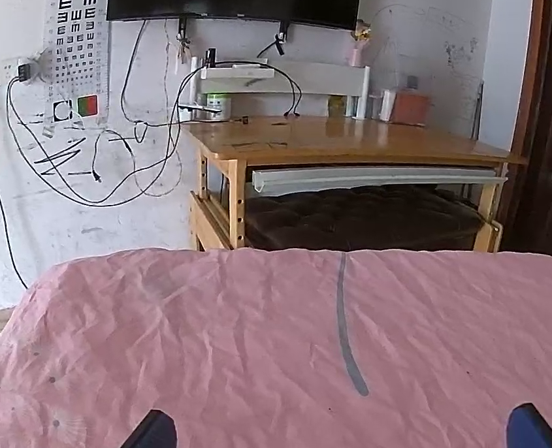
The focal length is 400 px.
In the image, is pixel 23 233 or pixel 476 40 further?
pixel 476 40

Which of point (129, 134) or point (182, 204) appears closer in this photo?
point (129, 134)

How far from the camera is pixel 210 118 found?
1.424m

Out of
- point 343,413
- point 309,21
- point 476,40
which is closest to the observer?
point 343,413

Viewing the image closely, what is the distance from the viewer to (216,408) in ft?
0.649

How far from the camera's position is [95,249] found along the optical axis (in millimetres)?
1506

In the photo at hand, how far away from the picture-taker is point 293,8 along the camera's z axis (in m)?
1.413

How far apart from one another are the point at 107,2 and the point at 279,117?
82.4 centimetres

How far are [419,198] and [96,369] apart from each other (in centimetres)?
147.0

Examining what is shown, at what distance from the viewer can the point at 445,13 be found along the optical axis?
168.7 cm

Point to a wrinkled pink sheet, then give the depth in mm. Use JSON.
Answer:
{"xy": [309, 443], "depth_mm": 176}

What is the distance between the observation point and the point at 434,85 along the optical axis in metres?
1.816

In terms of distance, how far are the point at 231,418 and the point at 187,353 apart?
61mm

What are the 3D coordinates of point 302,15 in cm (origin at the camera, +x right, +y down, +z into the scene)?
(7.1, -83.6, 143.8)

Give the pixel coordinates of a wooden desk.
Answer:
[349, 142]

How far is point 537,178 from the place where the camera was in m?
1.712

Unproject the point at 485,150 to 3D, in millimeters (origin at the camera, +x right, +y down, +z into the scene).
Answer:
(765, -305, 1340)

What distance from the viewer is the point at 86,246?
149.0 centimetres

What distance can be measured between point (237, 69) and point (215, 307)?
1256 mm
